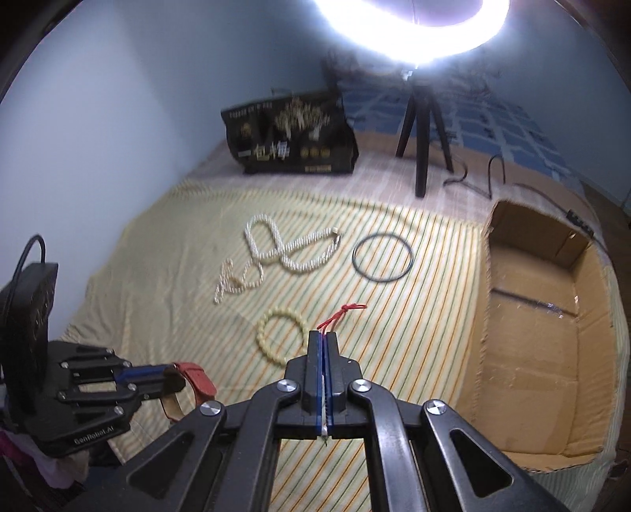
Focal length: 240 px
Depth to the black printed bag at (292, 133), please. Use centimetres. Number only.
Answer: 36.1
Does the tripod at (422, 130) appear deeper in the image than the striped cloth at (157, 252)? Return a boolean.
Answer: False
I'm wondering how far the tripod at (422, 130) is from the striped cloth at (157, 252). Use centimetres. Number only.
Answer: 47.0
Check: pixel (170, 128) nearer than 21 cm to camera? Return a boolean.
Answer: False
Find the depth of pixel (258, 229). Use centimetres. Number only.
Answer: 33.9
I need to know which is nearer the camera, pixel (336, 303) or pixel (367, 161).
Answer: pixel (336, 303)
